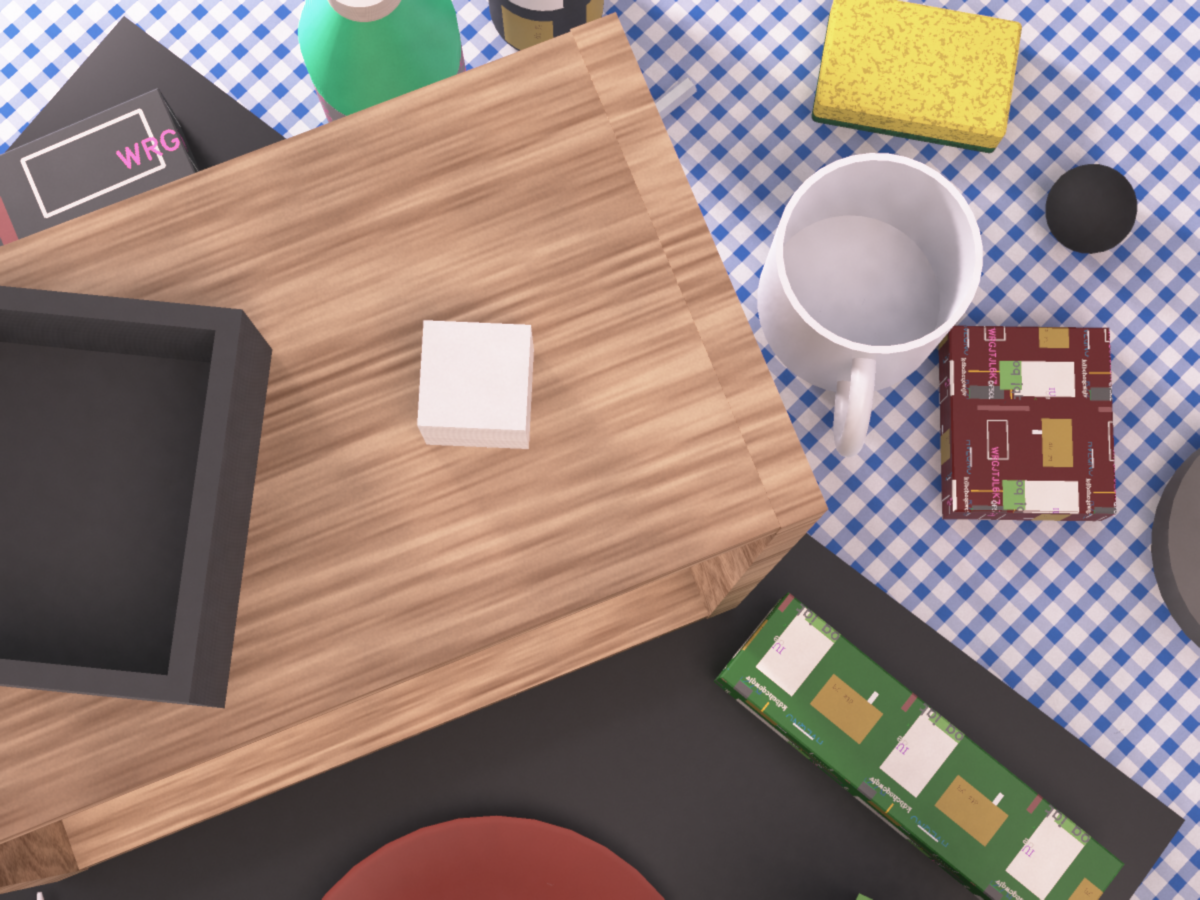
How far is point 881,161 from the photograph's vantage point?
2.458 ft

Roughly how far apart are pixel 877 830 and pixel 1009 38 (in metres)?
0.357

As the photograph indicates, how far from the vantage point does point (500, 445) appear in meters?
0.491

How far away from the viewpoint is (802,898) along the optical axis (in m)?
0.772

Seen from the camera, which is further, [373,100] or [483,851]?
[483,851]

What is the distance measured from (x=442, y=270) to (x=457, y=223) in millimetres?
14

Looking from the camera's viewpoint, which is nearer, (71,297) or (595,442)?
(71,297)

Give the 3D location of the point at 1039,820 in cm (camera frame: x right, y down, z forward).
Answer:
(18.0, 15.1, 74.0)

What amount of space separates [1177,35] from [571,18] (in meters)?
0.286

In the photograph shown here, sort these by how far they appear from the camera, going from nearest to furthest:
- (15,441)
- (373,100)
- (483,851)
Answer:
(15,441) < (373,100) < (483,851)

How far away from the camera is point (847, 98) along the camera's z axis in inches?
31.91

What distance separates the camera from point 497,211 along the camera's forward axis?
0.506 metres

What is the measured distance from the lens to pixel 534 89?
20.17 inches

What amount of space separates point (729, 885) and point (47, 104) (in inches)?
18.38

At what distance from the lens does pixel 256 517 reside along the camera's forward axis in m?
0.491

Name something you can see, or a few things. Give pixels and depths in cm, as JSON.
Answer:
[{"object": "sponge", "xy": [917, 73], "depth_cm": 81.3}, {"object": "box", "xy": [911, 764], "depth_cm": 74.3}]

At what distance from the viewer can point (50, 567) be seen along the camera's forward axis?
1.591ft

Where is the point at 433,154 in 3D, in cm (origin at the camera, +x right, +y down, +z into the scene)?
(-4.7, -8.3, 50.9)
